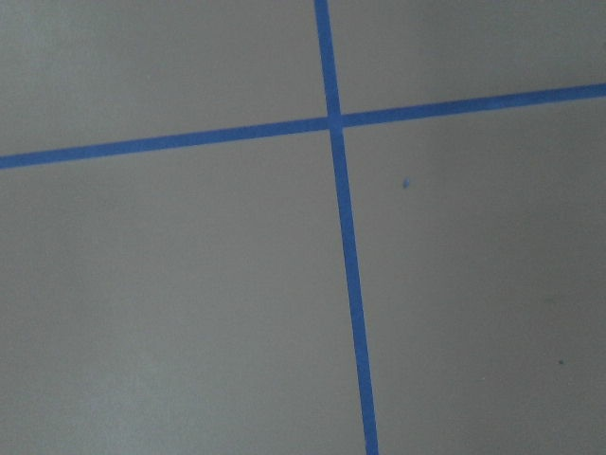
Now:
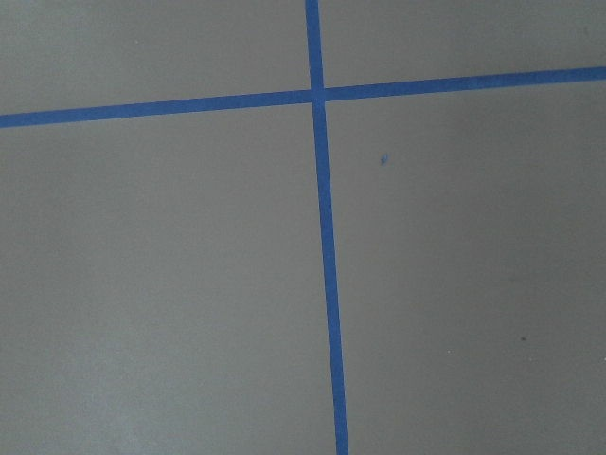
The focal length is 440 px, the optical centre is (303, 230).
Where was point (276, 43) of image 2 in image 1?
[291, 71]
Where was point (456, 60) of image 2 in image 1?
[475, 80]
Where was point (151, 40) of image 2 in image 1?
[163, 74]
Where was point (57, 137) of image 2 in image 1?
[70, 176]
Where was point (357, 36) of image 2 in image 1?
[372, 61]
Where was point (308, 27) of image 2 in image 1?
[322, 54]
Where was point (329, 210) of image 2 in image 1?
[351, 238]
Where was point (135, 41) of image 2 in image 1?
[148, 75]
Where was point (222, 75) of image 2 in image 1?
[237, 106]
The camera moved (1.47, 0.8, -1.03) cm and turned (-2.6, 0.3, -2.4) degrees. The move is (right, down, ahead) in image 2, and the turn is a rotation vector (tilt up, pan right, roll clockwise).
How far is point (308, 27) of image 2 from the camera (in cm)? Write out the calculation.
Same point in image 1: (322, 54)
Lens distortion: small
Without the rotation = (322, 54) rotated by (2.6, -0.3, 2.4) degrees = (328, 31)
Disparity in x = 328 - 308 = 20 px
Pixels from centre = 328 - 303 = 25 px
Depth = (focal length · move right - pixels from centre · move ahead) / disparity = (440 · 1.47 - 25 · (-1.03)) / 20 = (646.8 - (-25.75)) / 20 = 672.55 / 20 = 33.6 cm
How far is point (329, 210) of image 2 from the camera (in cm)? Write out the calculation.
Same point in image 1: (351, 238)
Lens distortion: small
Without the rotation = (351, 238) rotated by (2.6, -0.3, 2.4) degrees = (349, 220)
Disparity in x = 349 - 329 = 20 px
Pixels from centre = 349 - 303 = 46 px
Depth = (focal length · move right - pixels from centre · move ahead) / disparity = (440 · 1.47 - 46 · (-1.03)) / 20 = (646.8 - (-47.38)) / 20 = 694.18 / 20 = 34.7 cm
